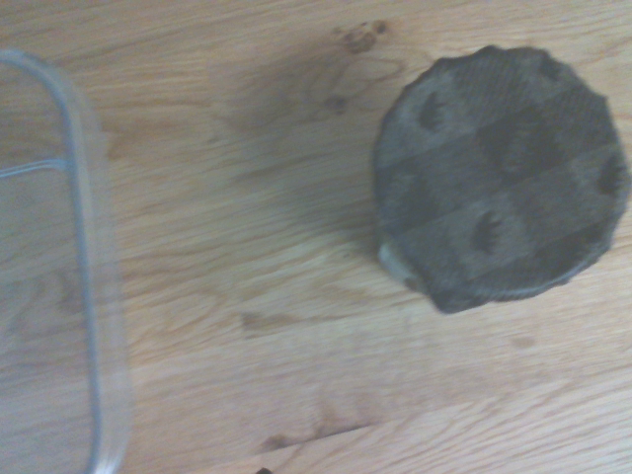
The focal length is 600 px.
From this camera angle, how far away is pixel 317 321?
0.30 metres

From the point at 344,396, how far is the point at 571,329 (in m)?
0.12

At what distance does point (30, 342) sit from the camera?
0.944 ft

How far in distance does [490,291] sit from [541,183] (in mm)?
47

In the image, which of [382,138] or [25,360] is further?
[25,360]

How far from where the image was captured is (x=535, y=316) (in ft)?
0.99

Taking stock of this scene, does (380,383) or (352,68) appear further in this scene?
(352,68)

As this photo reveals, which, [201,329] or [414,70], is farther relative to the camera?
[414,70]

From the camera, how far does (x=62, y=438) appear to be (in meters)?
0.28

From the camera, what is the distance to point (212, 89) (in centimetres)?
32.0

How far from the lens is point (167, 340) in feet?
0.95

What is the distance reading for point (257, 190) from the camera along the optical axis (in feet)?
1.02

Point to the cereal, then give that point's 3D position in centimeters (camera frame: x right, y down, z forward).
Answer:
(500, 176), at (6.8, -2.1, 22.4)

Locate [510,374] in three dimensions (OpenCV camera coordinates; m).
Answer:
(0.094, 0.070, 0.296)

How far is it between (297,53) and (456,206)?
15.2cm

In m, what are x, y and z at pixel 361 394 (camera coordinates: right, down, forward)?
(0.022, 0.079, 0.290)

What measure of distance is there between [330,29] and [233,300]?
6.21 inches

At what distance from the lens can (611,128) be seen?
0.23m
